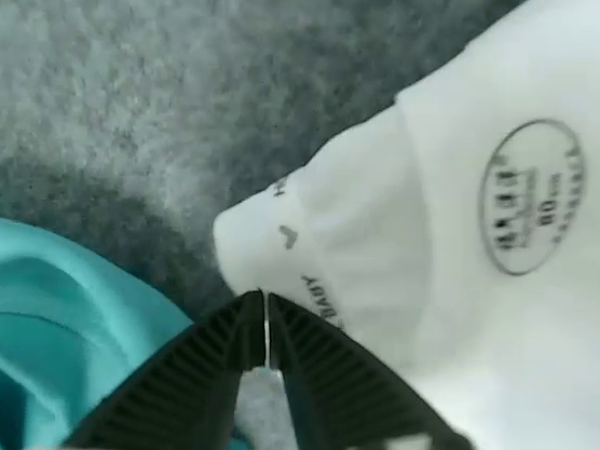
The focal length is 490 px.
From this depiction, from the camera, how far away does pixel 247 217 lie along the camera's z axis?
0.14m

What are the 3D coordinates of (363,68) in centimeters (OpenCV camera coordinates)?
(1.6, -4.0, 12.6)

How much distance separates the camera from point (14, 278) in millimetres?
123

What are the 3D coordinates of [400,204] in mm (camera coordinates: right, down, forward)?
(26, -5, 126)

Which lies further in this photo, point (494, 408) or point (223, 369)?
point (494, 408)

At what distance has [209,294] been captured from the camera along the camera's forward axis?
0.14 m

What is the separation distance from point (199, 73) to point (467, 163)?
0.07 meters

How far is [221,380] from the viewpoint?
9.9 cm

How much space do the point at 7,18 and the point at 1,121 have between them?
1.18 inches

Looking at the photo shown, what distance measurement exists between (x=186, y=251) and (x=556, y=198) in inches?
3.92

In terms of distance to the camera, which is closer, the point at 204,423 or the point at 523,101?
the point at 204,423

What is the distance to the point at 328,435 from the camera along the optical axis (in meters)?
0.08

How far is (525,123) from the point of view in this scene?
115 millimetres

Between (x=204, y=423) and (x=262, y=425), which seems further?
(x=262, y=425)

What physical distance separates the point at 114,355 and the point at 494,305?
3.76 inches

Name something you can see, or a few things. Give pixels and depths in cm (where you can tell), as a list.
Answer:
- teal shirt (37, 319): 11.7 cm
- white shirt (467, 319)

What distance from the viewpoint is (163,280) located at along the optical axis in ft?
0.48

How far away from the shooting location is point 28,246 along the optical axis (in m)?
0.12
